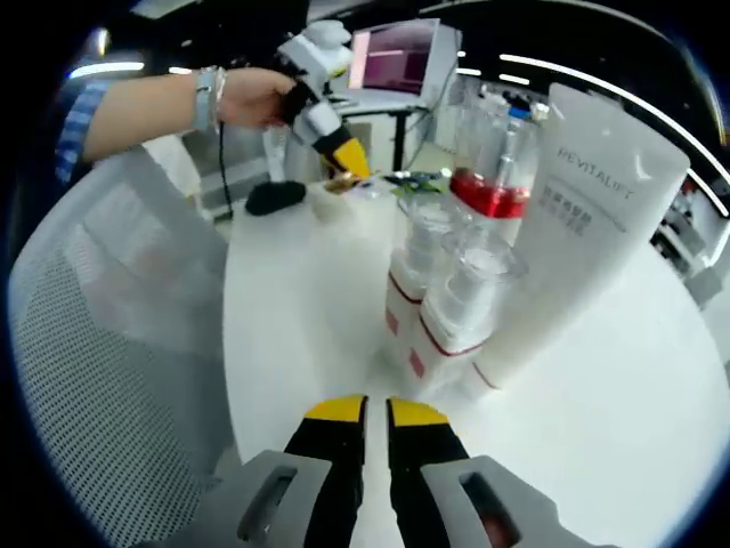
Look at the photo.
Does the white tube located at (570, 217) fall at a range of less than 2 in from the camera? No.
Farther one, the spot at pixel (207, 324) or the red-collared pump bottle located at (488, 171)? The spot at pixel (207, 324).
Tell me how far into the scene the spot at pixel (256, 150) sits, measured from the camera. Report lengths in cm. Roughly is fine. ~95 cm.
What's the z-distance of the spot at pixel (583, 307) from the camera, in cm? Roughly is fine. ~7 cm.
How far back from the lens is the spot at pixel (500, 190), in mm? ~96 mm.
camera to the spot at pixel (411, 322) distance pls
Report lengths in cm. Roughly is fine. ~12 cm.
